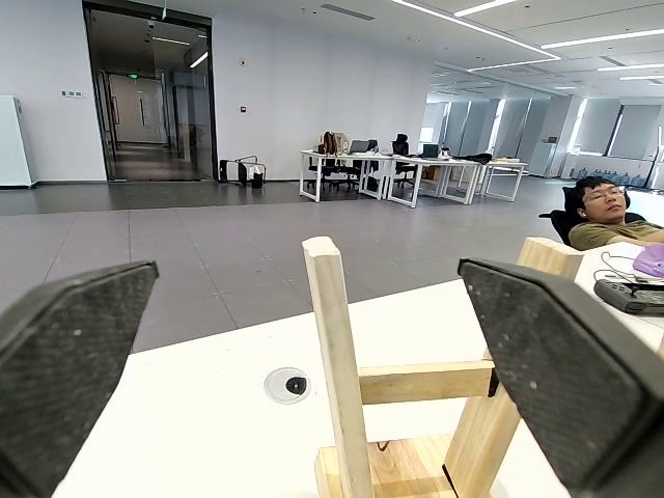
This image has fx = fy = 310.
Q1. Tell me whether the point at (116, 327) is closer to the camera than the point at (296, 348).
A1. Yes.

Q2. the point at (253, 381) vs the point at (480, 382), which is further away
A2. point at (253, 381)

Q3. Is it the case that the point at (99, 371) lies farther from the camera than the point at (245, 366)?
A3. No.

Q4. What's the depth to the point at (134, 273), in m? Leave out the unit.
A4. 0.084

